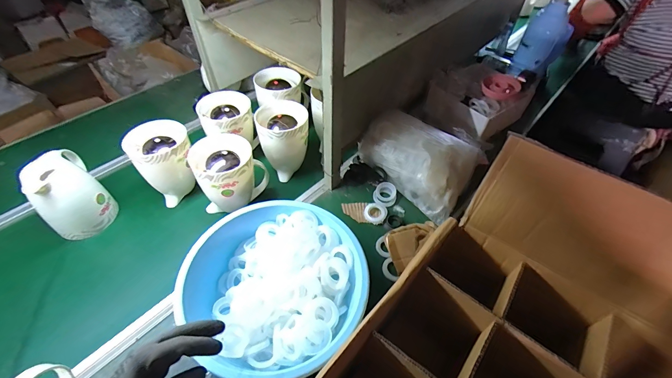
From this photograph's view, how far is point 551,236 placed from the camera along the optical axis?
1.568ft

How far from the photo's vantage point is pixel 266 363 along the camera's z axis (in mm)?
585

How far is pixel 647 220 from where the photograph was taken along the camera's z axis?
367 millimetres

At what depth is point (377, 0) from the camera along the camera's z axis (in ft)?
3.45

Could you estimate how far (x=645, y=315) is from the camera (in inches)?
17.89

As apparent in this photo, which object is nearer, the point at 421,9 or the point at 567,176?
the point at 567,176

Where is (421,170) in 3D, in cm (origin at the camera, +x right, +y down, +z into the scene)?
(23.5, -5.0, 86.7)

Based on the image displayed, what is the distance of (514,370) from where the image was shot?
0.53 meters

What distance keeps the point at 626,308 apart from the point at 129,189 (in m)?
1.17

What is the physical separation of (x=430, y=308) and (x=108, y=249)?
0.85 m

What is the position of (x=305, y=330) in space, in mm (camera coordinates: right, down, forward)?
(-59, 272, 606)

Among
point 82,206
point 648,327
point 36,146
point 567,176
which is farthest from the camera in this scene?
point 36,146

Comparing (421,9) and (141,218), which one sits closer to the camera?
(141,218)

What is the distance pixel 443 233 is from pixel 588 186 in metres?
0.22

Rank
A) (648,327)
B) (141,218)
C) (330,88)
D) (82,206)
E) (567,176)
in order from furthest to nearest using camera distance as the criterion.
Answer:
(141,218) > (82,206) > (330,88) > (648,327) > (567,176)

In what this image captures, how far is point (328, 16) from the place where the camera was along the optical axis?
59.2 cm

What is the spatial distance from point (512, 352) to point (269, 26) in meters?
1.09

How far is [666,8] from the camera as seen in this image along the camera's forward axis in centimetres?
109.5

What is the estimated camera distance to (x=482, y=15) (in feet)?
4.46

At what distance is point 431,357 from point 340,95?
580 mm

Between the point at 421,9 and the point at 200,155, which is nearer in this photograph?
the point at 200,155

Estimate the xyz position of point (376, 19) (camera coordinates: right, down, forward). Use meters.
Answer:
(0.124, -0.520, 0.967)

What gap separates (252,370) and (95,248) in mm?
623
